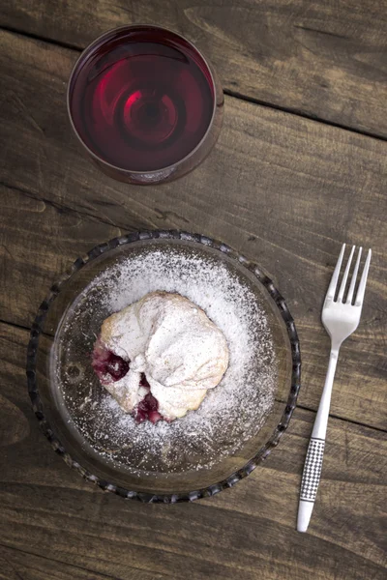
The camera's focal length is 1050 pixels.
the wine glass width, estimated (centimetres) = 8.3
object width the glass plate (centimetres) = 16.5
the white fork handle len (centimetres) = 11.7
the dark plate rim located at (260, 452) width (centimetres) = 16.3
